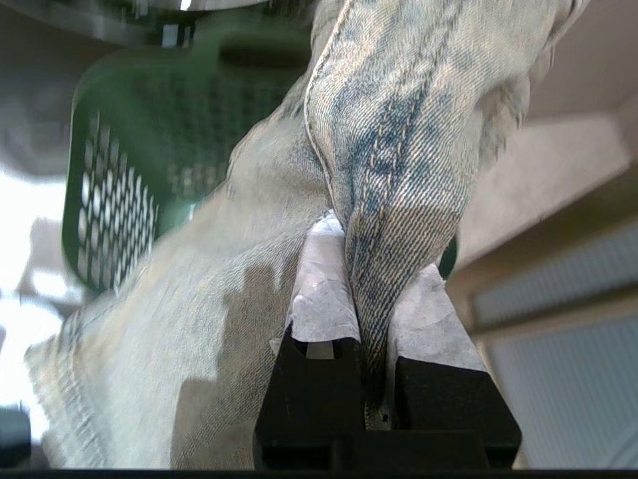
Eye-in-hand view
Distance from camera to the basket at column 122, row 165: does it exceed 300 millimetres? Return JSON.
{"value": true}
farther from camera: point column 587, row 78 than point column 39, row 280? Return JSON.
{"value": true}
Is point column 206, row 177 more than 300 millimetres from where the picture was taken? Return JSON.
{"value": true}
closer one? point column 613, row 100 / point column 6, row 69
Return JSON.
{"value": "point column 6, row 69"}
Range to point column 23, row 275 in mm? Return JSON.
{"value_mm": 652}
